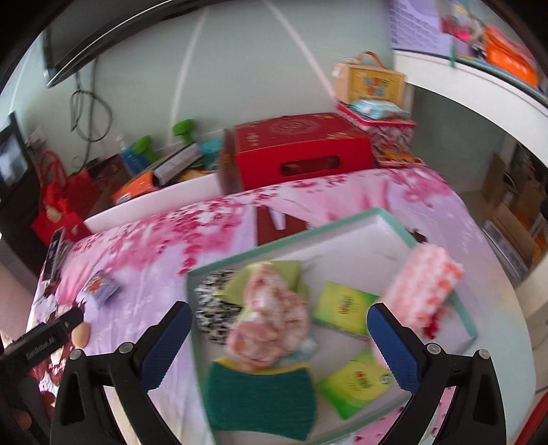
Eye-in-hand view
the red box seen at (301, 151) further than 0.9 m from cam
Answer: No.
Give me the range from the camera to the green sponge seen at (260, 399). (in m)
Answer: Roughly 0.137 m.
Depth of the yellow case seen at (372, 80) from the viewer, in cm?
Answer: Looks like 43.6 cm.
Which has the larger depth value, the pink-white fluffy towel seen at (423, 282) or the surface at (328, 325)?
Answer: My answer is the surface at (328, 325).
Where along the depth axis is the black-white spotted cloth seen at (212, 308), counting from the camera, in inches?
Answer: That's 8.1 in.
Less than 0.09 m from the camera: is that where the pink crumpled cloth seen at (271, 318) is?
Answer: No.
